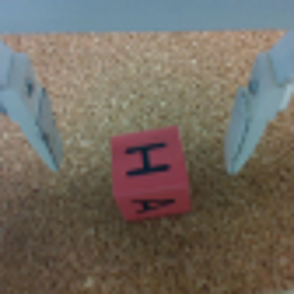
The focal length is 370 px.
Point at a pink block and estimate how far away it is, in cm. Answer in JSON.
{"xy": [152, 180], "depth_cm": 16.7}
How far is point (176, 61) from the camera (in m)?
0.25
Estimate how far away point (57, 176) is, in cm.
21.2
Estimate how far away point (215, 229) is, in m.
0.19
